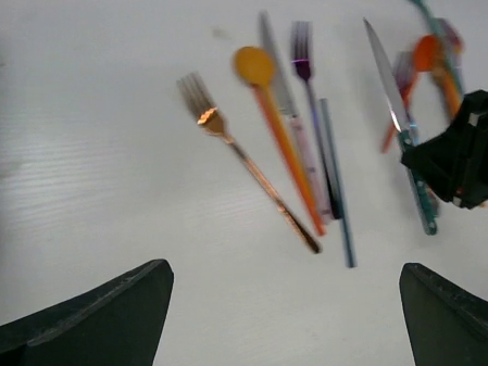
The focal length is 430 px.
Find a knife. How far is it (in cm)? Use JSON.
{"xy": [279, 87], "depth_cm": 44.3}
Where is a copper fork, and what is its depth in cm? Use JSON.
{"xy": [200, 103], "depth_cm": 40.0}
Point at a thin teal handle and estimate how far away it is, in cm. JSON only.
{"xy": [427, 214], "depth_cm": 49.5}
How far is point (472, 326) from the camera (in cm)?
8.9
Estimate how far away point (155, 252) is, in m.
0.366
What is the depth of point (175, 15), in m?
0.403
